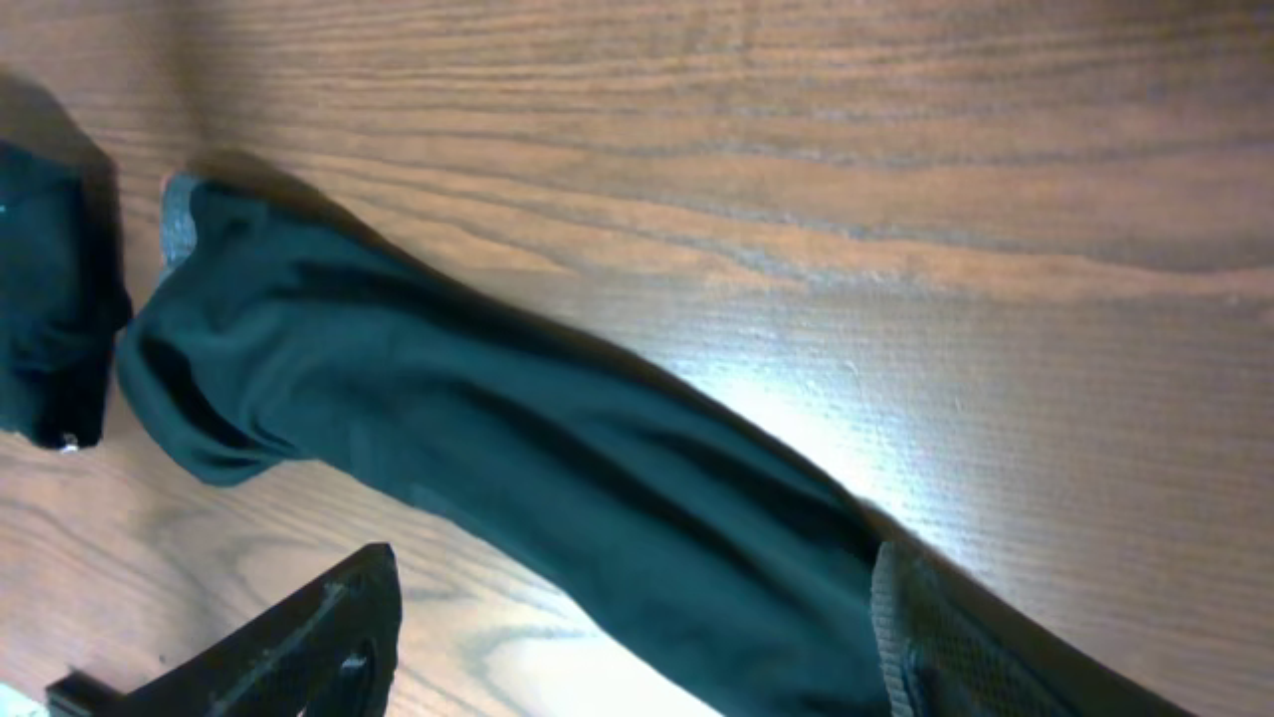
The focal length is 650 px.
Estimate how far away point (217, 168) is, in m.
0.381
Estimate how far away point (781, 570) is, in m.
0.263
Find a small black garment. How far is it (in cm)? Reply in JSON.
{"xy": [64, 299], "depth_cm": 41.3}
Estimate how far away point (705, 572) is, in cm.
27.4
